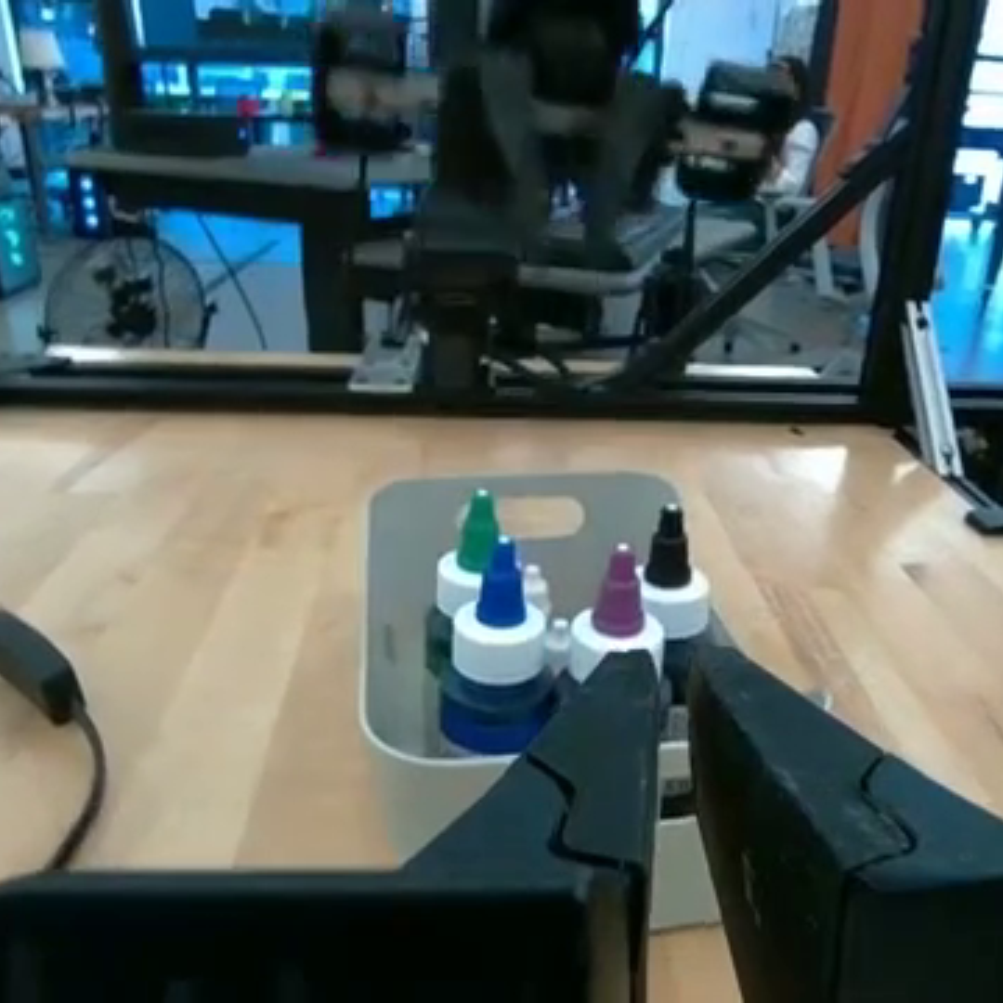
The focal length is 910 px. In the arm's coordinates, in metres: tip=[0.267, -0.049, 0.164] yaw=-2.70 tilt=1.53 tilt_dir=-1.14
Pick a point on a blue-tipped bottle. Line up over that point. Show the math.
Blue-tipped bottle: pixel (494, 681)
Where the gripper would land: below the image
Offset right in the image ≈ -0.029 m
Offset up in the image ≈ 0.124 m
Image right, in the arm's axes = (cos(yaw), sin(yaw)) = (cos(-2.70), sin(-2.70)) = (-0.904, -0.427)
Image up, in the arm's axes = (-sin(yaw), cos(yaw)) = (0.427, -0.904)
Move = offset right × image right + offset up × image up = -0.029 × (-0.904, -0.427) + 0.124 × (0.427, -0.904) = (0.079, -0.100) m
Target = tip + move = (0.267, -0.049) + (0.079, -0.100) = (0.346, -0.149) m
Length of the move = √(0.079² + (-0.100)²) = 0.127 m
Lined up to begin with (within 0.02 m)? 0.127 ≥ 0.02, so no
